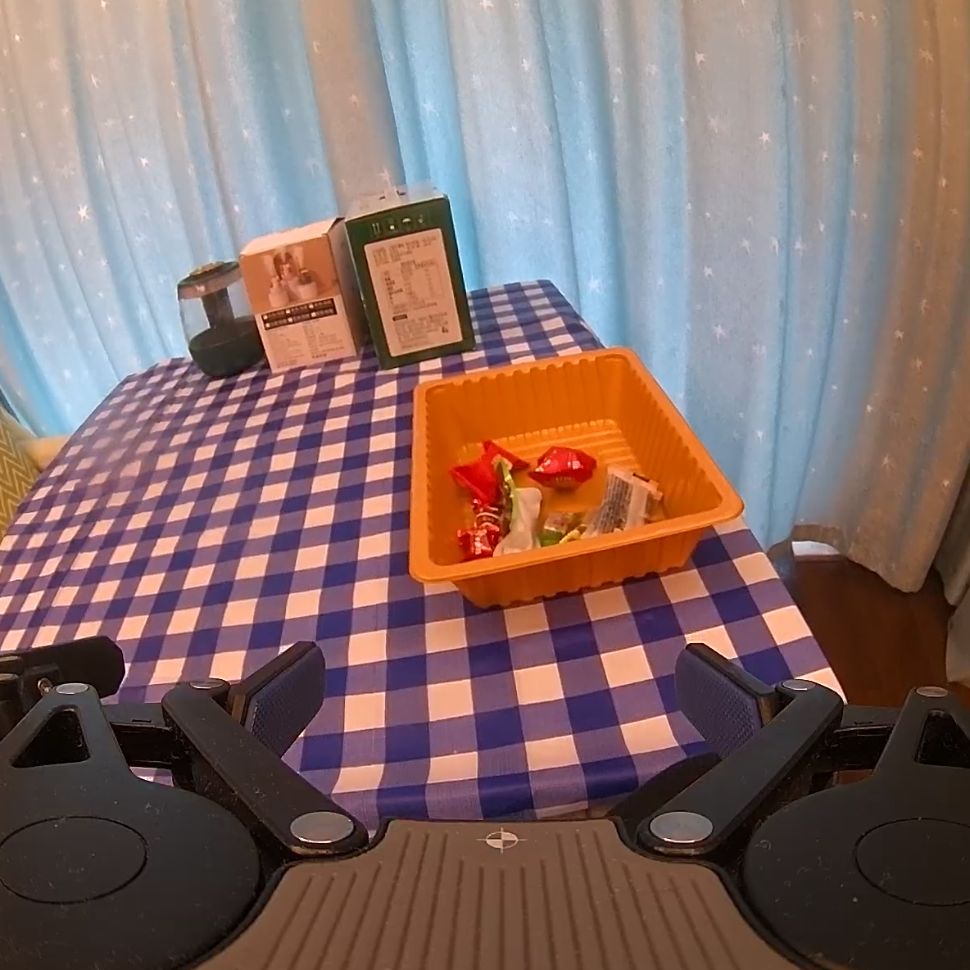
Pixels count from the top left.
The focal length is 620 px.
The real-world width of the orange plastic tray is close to 0.215 meters.
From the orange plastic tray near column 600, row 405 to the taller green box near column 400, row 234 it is 0.322 meters.
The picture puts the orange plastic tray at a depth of 0.593 meters.
